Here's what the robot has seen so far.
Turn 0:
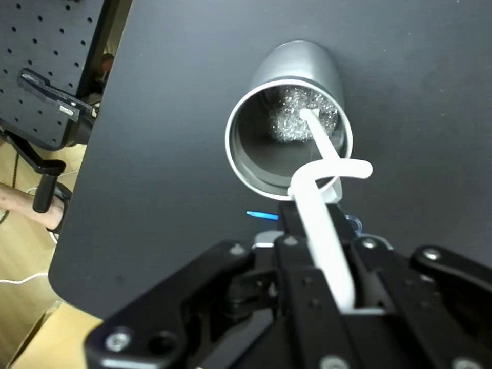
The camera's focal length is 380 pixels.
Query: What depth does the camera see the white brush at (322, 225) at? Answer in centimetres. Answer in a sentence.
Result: The depth of the white brush at (322, 225) is 14cm.
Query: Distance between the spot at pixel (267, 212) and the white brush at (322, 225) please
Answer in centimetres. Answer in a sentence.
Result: The spot at pixel (267, 212) and the white brush at (322, 225) are 40cm apart.
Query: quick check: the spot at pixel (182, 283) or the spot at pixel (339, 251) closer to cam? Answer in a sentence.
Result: Out of the spot at pixel (182, 283) and the spot at pixel (339, 251), closest to the camera is the spot at pixel (182, 283).
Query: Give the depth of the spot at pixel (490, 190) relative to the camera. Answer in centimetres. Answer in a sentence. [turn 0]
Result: The spot at pixel (490, 190) sits 48cm from the camera.
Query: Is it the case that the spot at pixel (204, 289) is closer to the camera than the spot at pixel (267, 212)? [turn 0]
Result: yes
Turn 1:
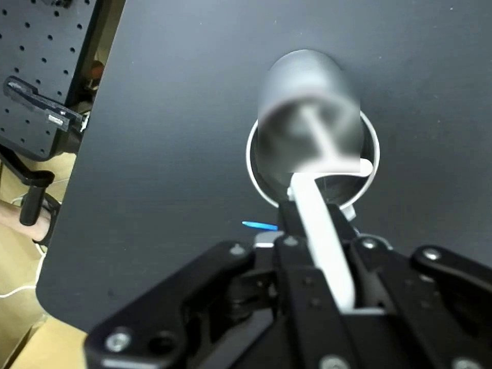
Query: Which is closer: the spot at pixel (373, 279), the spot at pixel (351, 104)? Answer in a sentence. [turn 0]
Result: Between the spot at pixel (373, 279) and the spot at pixel (351, 104), the one that comes first in depth is the spot at pixel (373, 279).
